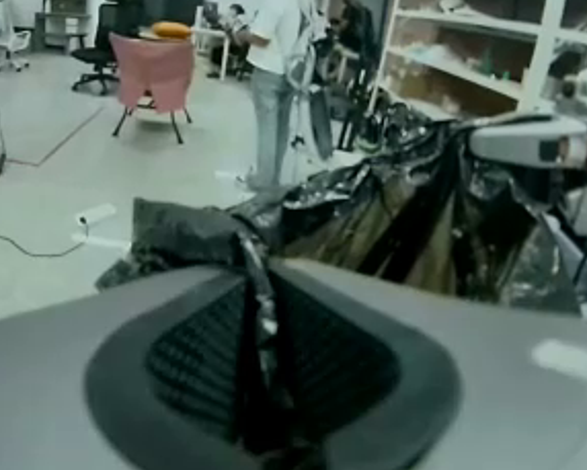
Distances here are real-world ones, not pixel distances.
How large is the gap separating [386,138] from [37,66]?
4840mm

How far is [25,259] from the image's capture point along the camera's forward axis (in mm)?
1201

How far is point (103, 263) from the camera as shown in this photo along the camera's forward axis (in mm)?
1347

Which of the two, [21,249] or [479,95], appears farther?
[479,95]

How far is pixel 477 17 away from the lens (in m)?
1.85

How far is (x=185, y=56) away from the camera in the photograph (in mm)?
1879

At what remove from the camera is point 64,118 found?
2247 millimetres

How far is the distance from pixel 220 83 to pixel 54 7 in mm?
3227

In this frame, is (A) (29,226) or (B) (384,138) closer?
(A) (29,226)

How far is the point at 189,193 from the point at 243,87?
2.91 metres

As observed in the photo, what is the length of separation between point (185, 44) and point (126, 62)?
48.8 cm

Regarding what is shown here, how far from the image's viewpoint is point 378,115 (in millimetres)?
3077

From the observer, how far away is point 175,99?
6.999 feet

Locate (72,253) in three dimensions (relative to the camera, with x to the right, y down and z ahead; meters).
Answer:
(-1.024, 0.160, 1.324)

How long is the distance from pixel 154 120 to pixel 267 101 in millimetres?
1561

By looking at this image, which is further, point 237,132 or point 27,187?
point 237,132

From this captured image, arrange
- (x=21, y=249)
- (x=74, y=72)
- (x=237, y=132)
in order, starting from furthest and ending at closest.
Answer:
(x=74, y=72), (x=237, y=132), (x=21, y=249)

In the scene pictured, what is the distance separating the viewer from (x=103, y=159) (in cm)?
196.0

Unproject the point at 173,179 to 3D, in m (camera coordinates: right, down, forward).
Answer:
(-0.809, -0.340, 1.997)

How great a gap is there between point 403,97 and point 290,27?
5.827ft

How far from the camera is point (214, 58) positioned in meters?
4.23

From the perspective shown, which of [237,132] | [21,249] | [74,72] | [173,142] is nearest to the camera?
[21,249]

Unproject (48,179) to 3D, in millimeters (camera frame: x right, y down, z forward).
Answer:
(-1536, -231, 1620)
